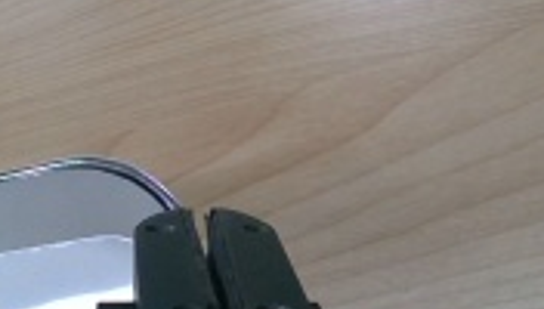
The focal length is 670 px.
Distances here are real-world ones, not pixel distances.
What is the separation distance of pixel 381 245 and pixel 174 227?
76 millimetres

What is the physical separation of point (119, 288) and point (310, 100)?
7.5cm

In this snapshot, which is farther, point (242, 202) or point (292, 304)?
point (242, 202)

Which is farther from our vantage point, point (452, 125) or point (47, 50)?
point (47, 50)

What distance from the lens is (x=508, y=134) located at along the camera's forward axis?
0.174 m

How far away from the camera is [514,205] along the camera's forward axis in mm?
163

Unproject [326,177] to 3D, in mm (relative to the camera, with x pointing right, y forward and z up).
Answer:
(13, 179, -6)

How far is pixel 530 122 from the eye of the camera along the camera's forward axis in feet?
0.571

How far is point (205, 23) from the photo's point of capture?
0.739 feet

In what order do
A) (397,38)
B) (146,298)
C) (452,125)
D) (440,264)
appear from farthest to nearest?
(397,38)
(452,125)
(440,264)
(146,298)

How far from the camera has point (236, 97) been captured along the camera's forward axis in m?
0.203

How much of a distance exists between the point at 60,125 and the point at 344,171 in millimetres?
97

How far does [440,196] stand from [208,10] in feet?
0.339

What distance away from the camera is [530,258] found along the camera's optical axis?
0.155 m

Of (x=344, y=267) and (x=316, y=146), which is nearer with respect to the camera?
(x=344, y=267)

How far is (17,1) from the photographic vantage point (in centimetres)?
26.5

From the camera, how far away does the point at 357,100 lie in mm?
191

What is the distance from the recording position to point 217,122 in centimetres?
19.9

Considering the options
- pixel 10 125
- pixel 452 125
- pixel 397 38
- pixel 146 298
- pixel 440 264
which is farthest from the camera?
pixel 10 125

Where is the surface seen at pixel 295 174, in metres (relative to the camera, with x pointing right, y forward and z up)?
(0.005, 0.182, -0.006)

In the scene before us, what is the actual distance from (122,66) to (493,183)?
0.121 m

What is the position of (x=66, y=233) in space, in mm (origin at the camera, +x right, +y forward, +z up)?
(-53, 168, -20)

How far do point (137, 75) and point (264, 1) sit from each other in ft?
0.153
